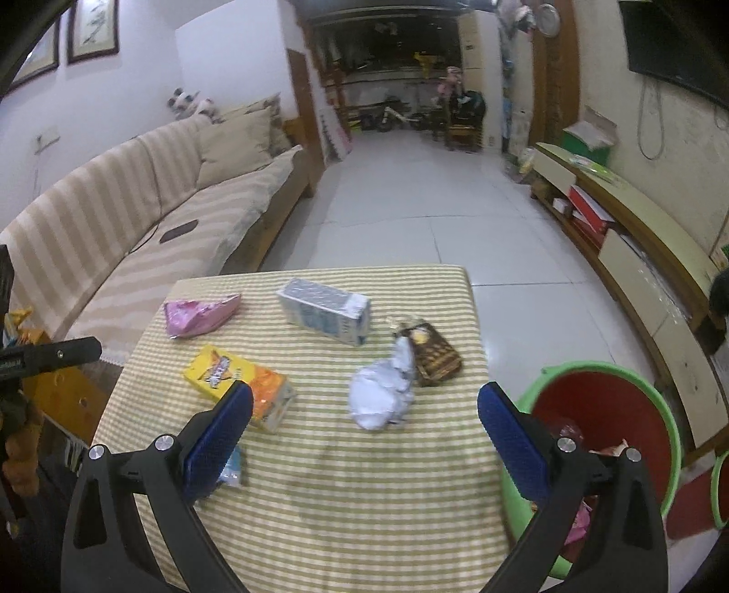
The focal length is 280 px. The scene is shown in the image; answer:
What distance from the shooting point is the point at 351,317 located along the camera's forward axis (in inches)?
12.14

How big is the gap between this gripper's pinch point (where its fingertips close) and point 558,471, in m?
0.092

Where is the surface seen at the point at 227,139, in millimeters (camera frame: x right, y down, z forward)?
(-799, -972, 1273)

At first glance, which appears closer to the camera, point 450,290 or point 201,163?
point 450,290

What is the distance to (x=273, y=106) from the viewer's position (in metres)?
1.325

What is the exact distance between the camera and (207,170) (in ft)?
4.182

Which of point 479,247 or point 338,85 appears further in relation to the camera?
point 338,85

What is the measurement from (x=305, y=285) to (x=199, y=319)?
177 millimetres

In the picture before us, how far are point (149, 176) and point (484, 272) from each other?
1.631 m

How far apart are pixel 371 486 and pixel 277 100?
191.9 cm

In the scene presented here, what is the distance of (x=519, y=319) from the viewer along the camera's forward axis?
2.999ft

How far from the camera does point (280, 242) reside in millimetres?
1490

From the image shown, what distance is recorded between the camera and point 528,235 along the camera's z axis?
51.08 inches

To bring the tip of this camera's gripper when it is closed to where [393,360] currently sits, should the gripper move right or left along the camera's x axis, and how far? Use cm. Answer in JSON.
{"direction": "right", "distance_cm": 2.7}

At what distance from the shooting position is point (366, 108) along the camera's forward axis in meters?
3.626

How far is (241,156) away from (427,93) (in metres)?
3.798

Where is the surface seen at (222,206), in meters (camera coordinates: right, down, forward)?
(-0.570, -0.401, 0.967)

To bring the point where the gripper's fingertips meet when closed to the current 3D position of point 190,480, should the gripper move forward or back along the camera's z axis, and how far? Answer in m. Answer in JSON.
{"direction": "back", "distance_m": 0.074}

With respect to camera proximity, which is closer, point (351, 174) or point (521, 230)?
point (521, 230)

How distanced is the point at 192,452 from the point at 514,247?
144.7 centimetres

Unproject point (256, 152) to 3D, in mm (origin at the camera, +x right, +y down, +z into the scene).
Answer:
(-606, -863, 1312)

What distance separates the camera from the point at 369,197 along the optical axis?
179.5 centimetres

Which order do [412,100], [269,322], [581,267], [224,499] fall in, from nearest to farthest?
1. [224,499]
2. [269,322]
3. [581,267]
4. [412,100]

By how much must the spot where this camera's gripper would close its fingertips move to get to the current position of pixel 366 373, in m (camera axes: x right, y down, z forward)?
(0.000, 0.025, 0.128)

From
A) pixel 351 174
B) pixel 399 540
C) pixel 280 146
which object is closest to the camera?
pixel 399 540

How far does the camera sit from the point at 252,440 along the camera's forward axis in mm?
262

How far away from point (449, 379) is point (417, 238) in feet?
3.787
